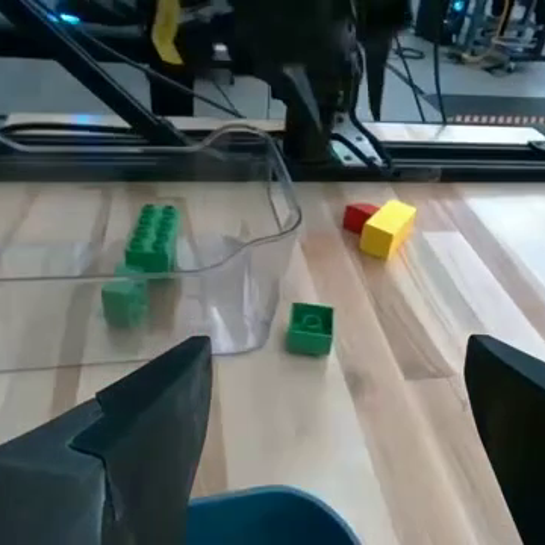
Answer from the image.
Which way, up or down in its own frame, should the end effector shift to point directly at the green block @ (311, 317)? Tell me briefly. It's down in the gripper's frame.
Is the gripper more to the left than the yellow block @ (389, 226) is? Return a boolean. True
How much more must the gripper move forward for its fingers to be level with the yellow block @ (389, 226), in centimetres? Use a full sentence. Along where the gripper points, the separation between its tips and the yellow block @ (389, 226) is 35.2 centimetres.
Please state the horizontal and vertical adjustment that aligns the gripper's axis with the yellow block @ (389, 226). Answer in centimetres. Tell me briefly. Move the gripper 8.3 centimetres right and 6.4 centimetres down.
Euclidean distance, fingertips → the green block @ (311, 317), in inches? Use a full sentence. The green block @ (311, 317) is located 9.9 inches from the end effector's fingertips.
